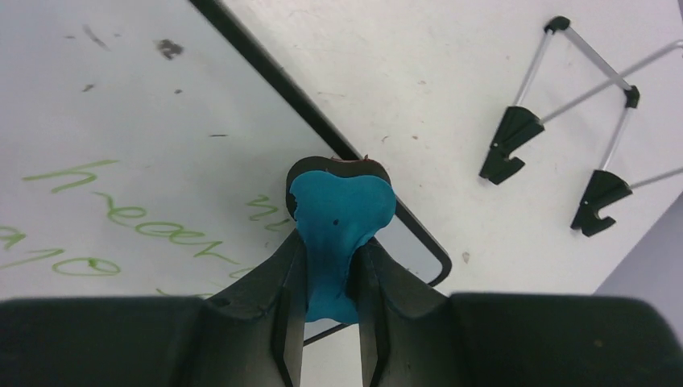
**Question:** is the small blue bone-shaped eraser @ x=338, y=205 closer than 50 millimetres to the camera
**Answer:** nope

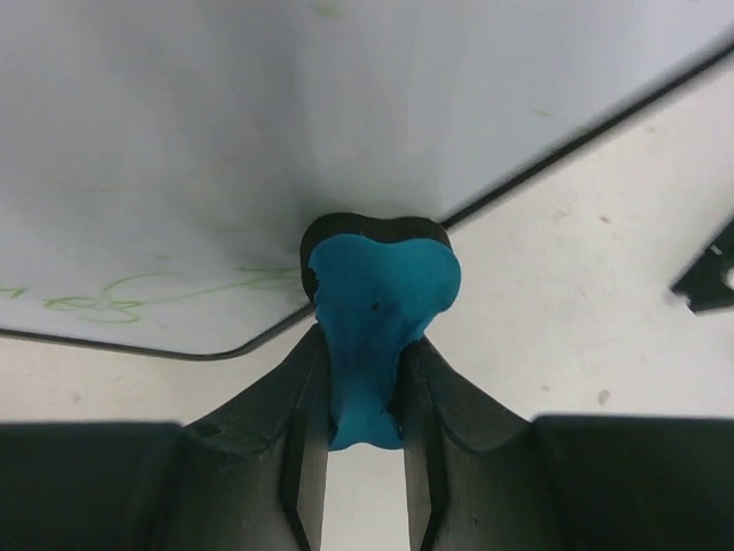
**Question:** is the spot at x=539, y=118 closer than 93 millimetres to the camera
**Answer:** nope

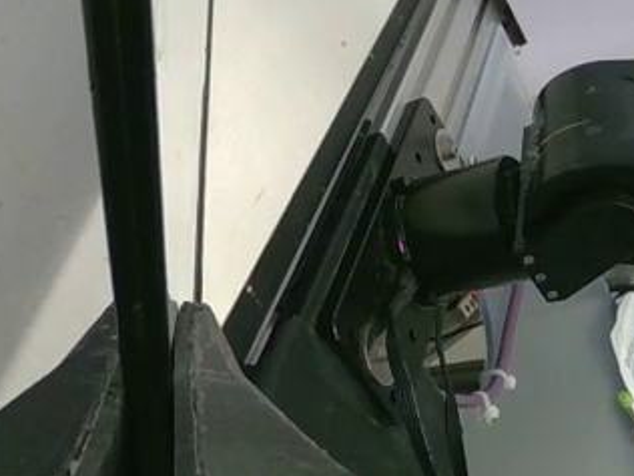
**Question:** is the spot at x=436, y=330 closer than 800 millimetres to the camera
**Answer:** yep

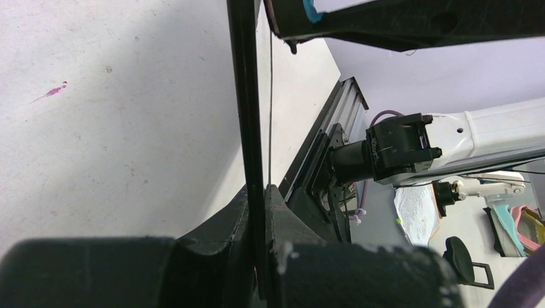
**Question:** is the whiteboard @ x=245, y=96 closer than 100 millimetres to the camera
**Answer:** yep

